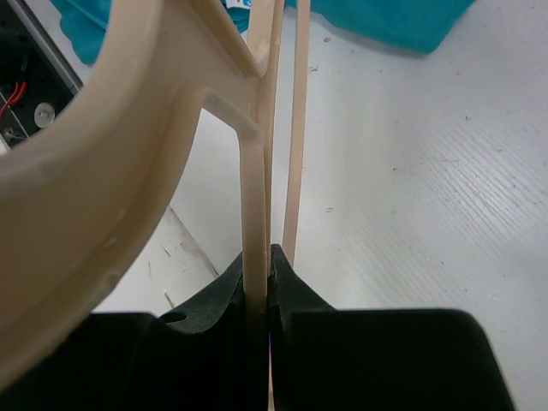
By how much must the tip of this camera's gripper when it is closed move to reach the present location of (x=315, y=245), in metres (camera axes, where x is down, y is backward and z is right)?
(0.012, -0.133, 0.038)

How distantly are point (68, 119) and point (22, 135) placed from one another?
17.18 inches

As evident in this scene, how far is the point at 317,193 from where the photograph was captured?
28.3cm

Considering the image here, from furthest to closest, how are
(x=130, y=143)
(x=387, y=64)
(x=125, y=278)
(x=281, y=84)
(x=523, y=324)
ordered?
(x=125, y=278) > (x=281, y=84) > (x=387, y=64) > (x=523, y=324) > (x=130, y=143)

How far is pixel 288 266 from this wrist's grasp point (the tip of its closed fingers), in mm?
37

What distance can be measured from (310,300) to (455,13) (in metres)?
0.267

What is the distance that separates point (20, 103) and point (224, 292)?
0.435 m

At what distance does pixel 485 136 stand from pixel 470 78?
4.5 centimetres

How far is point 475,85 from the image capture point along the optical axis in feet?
0.815

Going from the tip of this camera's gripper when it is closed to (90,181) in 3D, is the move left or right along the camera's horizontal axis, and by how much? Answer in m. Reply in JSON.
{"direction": "left", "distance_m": 0.025}

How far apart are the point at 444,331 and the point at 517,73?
283mm

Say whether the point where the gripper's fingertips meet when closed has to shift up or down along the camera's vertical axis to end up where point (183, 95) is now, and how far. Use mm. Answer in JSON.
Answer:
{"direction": "up", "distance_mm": 42}

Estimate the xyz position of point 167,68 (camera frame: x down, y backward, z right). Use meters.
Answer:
(-0.027, -0.064, -0.021)

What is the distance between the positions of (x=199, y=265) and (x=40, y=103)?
0.268 meters

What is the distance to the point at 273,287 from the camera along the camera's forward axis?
9.5cm

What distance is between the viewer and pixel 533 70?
238 mm

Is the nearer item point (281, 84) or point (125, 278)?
point (281, 84)

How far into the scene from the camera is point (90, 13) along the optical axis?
32.6 centimetres

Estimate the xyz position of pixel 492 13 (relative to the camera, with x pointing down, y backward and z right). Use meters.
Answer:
(-0.143, -0.247, 0.160)

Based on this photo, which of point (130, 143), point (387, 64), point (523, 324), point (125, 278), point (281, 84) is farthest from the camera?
point (125, 278)

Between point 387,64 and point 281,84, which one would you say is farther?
point 281,84

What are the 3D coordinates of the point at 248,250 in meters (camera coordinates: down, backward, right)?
(0.012, -0.099, -0.008)

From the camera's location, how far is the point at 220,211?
0.309 meters

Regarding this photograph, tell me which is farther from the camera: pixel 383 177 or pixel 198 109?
pixel 383 177

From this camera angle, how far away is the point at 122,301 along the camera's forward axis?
336 mm

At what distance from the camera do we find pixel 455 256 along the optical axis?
0.819ft

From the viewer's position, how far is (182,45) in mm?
67
